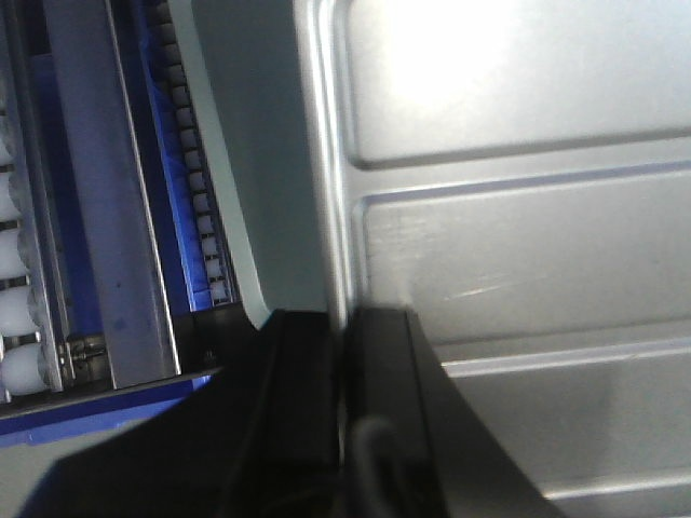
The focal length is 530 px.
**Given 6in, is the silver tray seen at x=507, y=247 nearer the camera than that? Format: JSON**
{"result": true}

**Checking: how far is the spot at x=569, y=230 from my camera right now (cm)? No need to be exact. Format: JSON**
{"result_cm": 11}

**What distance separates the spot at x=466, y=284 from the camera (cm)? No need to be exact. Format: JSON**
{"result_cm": 12}

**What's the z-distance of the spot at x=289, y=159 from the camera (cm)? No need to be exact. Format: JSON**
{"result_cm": 30}

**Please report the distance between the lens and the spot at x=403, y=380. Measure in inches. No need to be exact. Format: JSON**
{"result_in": 3}

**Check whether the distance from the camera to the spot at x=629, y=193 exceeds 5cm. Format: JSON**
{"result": true}

